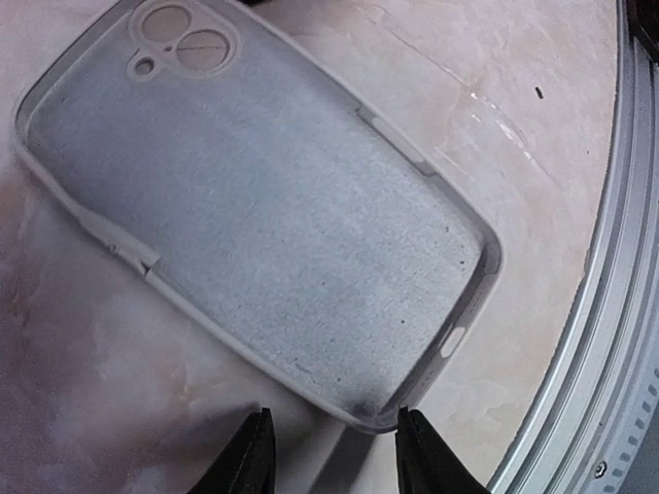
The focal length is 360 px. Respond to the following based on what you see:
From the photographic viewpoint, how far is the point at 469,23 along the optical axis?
4.97 inches

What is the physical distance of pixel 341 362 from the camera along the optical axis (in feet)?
0.339

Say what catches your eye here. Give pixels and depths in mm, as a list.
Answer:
- worktop [494,93]: 126 mm
- pale phone case [257,216]: 100 mm

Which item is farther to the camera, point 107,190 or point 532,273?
point 532,273

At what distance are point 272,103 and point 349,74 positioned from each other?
28mm

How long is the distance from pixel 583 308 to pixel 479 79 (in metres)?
0.107

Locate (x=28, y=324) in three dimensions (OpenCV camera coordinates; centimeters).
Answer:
(-8.9, 2.3, 7.9)

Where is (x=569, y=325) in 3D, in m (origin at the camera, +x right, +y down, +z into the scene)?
(0.102, 0.033, 0.130)

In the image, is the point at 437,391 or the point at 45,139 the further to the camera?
the point at 437,391

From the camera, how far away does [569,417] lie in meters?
0.128

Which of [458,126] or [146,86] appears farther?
[458,126]

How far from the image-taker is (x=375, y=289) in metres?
0.107

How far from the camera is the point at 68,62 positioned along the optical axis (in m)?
0.085

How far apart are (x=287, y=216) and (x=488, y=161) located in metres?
0.076

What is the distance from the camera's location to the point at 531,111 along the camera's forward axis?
13.1cm

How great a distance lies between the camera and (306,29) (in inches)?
4.18

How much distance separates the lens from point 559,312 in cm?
12.8

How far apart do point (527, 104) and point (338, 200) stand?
97mm
